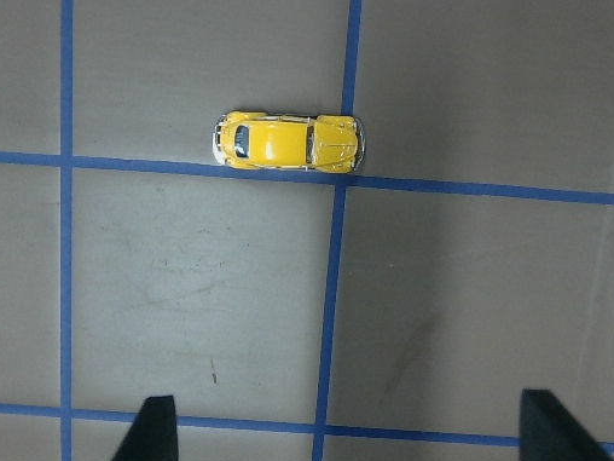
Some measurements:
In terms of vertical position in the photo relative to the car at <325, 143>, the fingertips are further down.
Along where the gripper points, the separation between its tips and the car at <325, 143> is 305 millimetres.
